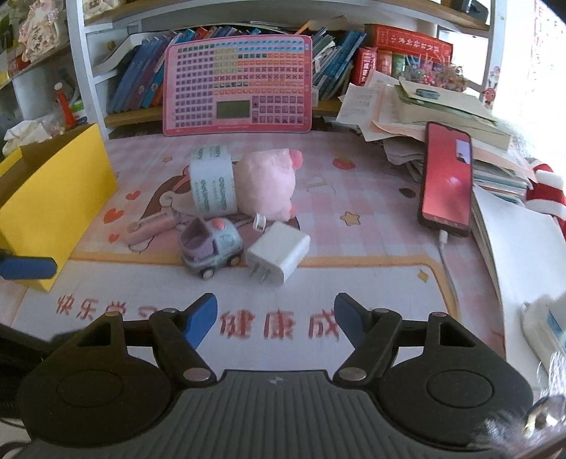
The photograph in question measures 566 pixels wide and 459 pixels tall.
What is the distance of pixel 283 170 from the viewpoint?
0.268 m

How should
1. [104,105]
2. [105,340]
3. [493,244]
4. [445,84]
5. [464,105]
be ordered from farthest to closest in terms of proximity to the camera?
1. [104,105]
2. [445,84]
3. [464,105]
4. [493,244]
5. [105,340]

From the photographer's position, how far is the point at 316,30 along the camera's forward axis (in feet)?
1.467

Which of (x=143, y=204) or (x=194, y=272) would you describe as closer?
(x=194, y=272)

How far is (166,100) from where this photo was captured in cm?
47.9

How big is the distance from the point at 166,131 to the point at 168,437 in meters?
0.575

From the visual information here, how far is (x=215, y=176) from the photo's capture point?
0.848 ft

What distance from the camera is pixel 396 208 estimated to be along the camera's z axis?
0.327 m

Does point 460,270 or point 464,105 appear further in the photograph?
point 464,105

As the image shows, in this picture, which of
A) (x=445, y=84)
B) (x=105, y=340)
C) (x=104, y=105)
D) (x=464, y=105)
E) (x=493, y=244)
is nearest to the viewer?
(x=105, y=340)

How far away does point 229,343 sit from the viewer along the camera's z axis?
202mm

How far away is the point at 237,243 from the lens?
0.252 m

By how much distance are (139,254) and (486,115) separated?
562 millimetres

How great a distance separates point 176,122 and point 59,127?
0.392 m

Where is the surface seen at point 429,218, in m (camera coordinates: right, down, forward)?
(0.187, -0.021, 0.280)

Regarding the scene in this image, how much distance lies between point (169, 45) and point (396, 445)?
2.244 feet

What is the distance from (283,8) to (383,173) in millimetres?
532

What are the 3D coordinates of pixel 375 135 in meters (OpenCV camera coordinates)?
(0.143, -0.141, 0.336)

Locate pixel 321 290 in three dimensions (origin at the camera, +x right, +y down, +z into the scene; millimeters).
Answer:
(43, 51, 239)

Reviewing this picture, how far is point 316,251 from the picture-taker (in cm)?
27.4

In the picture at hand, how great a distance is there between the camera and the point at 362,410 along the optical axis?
0.144 feet

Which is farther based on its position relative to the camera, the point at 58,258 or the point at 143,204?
the point at 143,204

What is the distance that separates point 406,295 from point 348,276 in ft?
0.204
